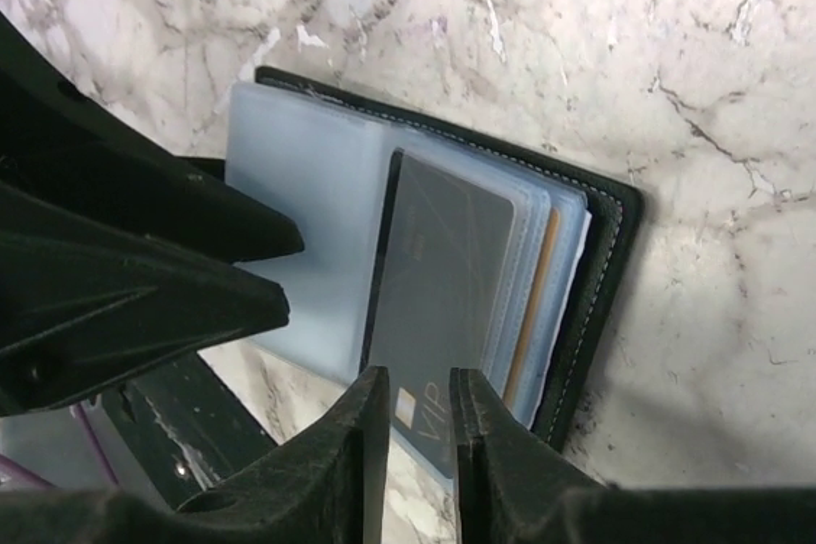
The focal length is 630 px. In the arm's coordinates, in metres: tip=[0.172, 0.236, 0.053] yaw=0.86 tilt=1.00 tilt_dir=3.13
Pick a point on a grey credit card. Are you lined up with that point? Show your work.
Grey credit card: pixel (439, 274)
Where the gripper would land, going straight down: (493, 356)
Offset right in the picture ≈ -0.020 m
Offset up in the picture ≈ 0.020 m
Picture right, in the arm's axes = (cos(yaw), sin(yaw)) = (cos(0.86), sin(0.86)) = (0.652, 0.758)
Picture up, in the arm's axes = (-sin(yaw), cos(yaw)) = (-0.758, 0.652)
Move = offset right × picture right + offset up × picture up = -0.020 × (0.652, 0.758) + 0.020 × (-0.758, 0.652) = (-0.028, -0.002) m
Target = tip + move = (0.172, 0.236) + (-0.028, -0.002) = (0.144, 0.234) m
Length of the move = √((-0.028)² + (-0.002)²) = 0.028 m
Lined up (within 0.02 m)? 0.028 ≥ 0.02, so no
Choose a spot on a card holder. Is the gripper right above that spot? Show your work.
Card holder: pixel (614, 198)
Where the gripper would land, going straight down: (493, 356)
Offset right in the picture ≈ 0.029 m
Offset up in the picture ≈ 0.042 m
Picture right, in the arm's axes = (cos(yaw), sin(yaw)) = (cos(0.86), sin(0.86)) = (0.652, 0.758)
Picture up, in the arm's axes = (-sin(yaw), cos(yaw)) = (-0.758, 0.652)
Move = offset right × picture right + offset up × picture up = 0.029 × (0.652, 0.758) + 0.042 × (-0.758, 0.652) = (-0.013, 0.049) m
Target = tip + move = (0.172, 0.236) + (-0.013, 0.049) = (0.159, 0.285) m
Length of the move = √((-0.013)² + 0.049²) = 0.051 m
Lined up (within 0.02 m)? 0.051 ≥ 0.02, so no
